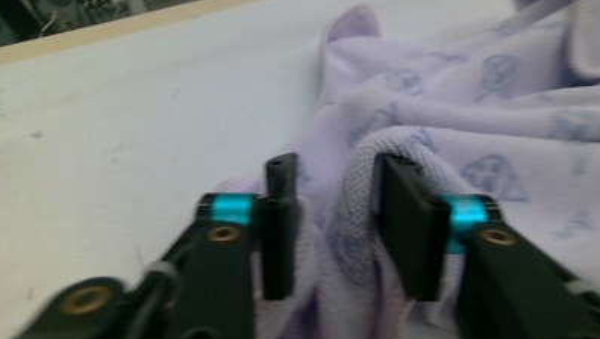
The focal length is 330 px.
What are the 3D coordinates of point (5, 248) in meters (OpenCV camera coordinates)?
(-0.132, 0.036, 0.150)

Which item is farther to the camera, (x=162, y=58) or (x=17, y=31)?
(x=17, y=31)

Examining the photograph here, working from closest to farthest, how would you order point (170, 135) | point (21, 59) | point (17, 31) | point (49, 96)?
point (170, 135)
point (49, 96)
point (21, 59)
point (17, 31)

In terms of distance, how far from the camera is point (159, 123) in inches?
7.73

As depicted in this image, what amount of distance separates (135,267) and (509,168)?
0.153m

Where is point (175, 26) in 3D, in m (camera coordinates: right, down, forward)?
(-0.101, -0.116, 0.267)

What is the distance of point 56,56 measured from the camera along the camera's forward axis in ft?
0.808

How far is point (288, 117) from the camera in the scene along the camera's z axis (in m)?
0.195

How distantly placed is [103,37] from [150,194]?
0.572 ft

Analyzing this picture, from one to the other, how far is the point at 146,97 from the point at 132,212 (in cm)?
8.8

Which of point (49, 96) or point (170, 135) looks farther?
point (49, 96)

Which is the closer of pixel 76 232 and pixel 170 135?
pixel 76 232

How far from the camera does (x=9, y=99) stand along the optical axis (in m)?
0.217

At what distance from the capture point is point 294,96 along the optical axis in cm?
20.7

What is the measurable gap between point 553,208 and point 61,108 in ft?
0.864

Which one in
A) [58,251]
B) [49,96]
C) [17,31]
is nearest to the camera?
[58,251]

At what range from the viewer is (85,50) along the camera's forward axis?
0.818ft

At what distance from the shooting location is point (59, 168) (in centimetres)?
17.8

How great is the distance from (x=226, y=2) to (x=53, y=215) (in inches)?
9.01

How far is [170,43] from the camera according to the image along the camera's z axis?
9.88 inches

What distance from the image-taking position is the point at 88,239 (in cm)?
15.1

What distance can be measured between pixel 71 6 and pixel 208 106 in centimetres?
137.2

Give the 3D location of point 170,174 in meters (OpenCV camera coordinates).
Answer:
(-0.067, 0.003, 0.172)
